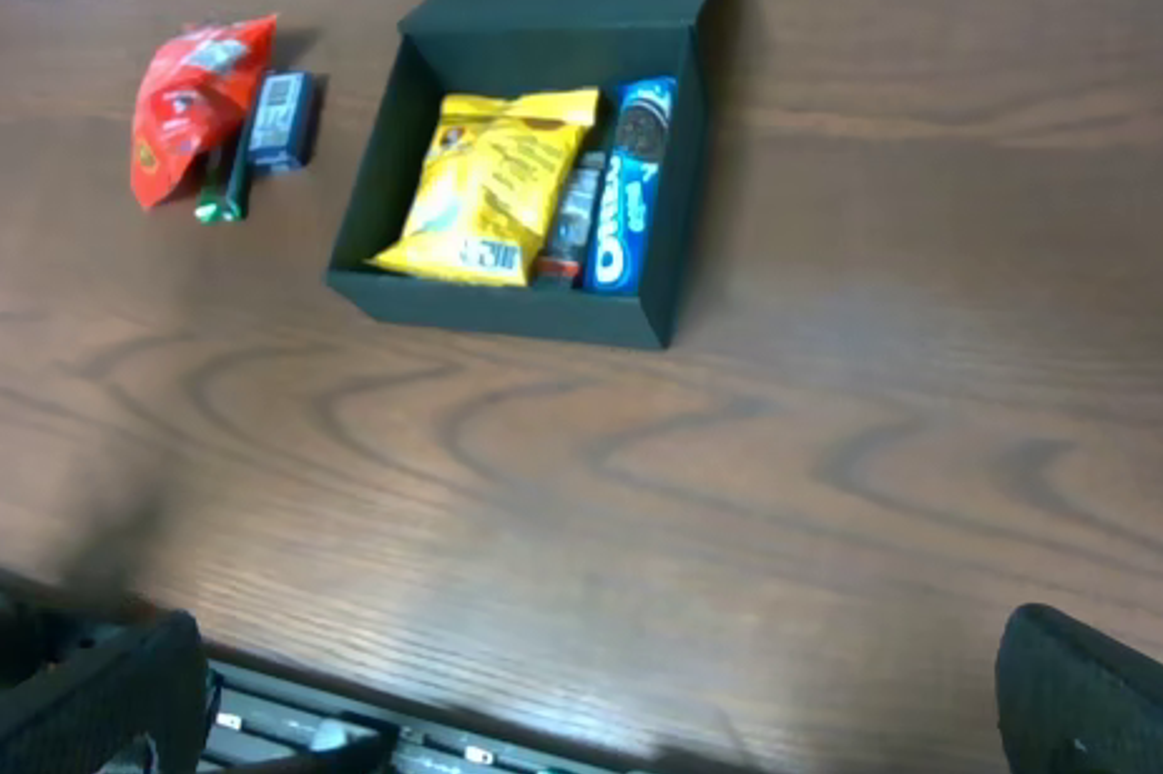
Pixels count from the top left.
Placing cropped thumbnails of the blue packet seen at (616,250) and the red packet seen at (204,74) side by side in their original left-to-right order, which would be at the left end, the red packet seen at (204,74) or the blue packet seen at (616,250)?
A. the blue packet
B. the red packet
B. the red packet
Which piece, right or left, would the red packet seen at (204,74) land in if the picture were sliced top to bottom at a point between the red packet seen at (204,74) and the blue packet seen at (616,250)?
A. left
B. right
A. left
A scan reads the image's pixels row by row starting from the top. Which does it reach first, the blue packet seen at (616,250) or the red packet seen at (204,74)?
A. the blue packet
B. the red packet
B. the red packet
